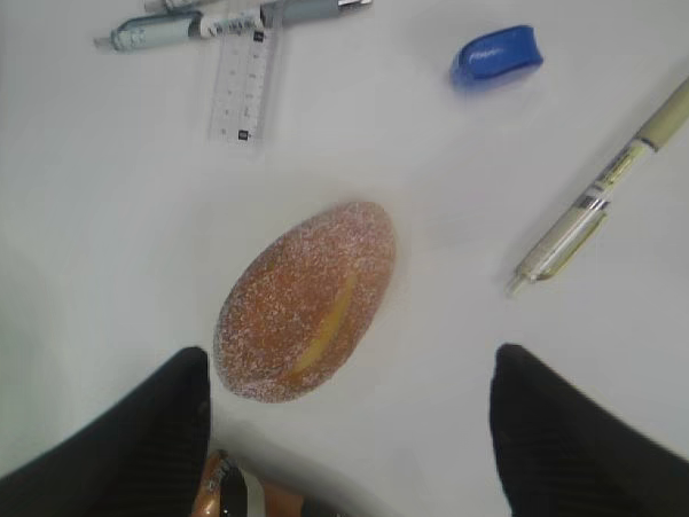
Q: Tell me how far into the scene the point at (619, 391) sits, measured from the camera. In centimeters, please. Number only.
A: 28.3
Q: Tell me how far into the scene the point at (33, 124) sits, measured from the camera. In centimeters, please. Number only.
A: 31.8
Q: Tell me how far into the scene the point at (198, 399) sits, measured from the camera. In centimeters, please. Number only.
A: 11.2
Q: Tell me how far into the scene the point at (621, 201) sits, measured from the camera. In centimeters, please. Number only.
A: 27.4
